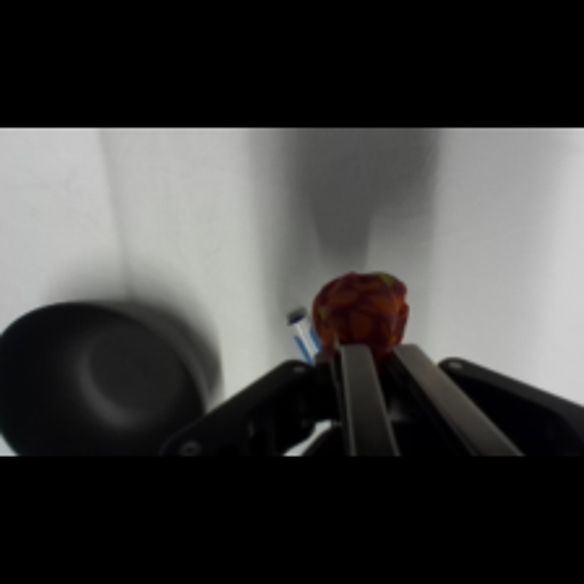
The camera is 26.7 cm above the tabletop.
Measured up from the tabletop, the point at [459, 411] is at 19.4 cm.
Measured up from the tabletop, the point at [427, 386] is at 18.3 cm.
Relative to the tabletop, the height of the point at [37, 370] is 3.2 cm.
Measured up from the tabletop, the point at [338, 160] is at 0.0 cm.
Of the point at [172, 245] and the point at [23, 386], the point at [23, 386] is higher.
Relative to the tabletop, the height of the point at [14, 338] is 5.2 cm.
